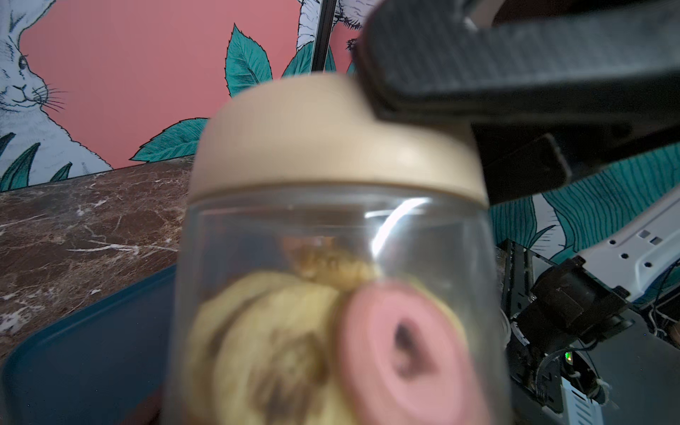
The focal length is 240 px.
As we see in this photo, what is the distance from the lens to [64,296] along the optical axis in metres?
0.28

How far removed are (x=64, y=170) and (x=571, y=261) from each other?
2.766 ft

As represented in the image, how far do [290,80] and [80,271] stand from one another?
0.42 metres

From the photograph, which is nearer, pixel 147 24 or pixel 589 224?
pixel 147 24

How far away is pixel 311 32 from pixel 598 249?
825mm

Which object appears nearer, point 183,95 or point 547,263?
point 183,95

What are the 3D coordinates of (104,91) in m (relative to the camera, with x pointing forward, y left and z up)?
(0.438, 0.423, 0.198)

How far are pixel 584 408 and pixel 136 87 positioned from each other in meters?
0.89

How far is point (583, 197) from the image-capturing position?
1.748 ft

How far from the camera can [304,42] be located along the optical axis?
745 mm

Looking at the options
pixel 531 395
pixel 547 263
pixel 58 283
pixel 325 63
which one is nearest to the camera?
pixel 58 283

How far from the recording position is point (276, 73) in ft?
2.37

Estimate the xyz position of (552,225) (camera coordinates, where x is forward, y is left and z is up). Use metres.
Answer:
(0.582, -0.535, -0.044)

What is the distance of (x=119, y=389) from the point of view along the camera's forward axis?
8.92 inches

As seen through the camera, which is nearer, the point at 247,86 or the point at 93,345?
the point at 93,345

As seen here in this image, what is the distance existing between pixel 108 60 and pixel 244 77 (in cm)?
28.4

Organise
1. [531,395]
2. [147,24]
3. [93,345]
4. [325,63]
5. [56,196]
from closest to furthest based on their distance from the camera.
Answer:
[93,345] → [531,395] → [56,196] → [147,24] → [325,63]

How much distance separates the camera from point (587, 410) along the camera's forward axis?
32.8 cm

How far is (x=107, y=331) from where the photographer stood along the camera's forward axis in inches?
10.21

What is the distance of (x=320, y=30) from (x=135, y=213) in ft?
2.33

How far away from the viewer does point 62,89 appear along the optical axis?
397 millimetres

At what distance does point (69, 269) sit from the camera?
30.3cm

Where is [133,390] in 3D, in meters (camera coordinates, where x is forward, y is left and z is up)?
(0.228, 0.192, -0.166)
